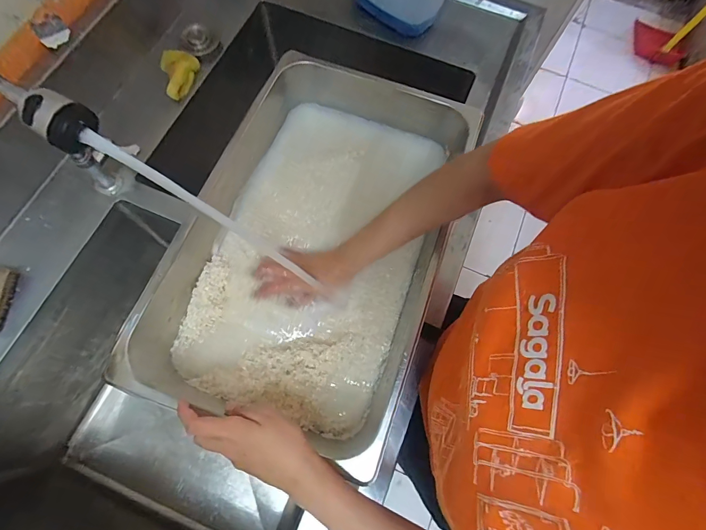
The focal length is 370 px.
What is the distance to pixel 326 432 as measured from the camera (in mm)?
472

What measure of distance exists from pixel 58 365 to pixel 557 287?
0.81 meters

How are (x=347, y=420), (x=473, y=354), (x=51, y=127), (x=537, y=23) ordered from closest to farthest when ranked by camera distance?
(x=473, y=354) < (x=51, y=127) < (x=347, y=420) < (x=537, y=23)

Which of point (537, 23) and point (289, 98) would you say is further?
point (537, 23)

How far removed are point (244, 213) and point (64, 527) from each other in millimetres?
591

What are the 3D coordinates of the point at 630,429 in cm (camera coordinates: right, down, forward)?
(14.5, 8.6, 19.1)

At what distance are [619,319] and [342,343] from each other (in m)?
0.35

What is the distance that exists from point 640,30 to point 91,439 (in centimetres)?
281.4

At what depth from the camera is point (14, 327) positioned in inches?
22.28

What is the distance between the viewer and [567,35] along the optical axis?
1782mm

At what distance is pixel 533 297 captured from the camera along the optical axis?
25.5cm

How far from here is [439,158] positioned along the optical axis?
1.991 ft

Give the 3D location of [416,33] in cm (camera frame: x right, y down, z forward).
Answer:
(13.4, -48.7, 76.9)

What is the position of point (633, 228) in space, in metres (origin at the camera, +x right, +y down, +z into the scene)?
(0.156, -0.021, 0.204)

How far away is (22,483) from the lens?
0.62m

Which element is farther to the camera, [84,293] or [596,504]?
[84,293]

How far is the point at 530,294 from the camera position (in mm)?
257

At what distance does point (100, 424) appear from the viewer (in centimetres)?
78.6

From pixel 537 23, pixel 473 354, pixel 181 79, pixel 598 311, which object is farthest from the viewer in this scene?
pixel 537 23

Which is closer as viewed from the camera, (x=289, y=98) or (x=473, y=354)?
(x=473, y=354)

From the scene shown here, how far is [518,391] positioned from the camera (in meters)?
0.25

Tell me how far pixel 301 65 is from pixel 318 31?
34.0cm

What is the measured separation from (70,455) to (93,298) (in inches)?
13.16
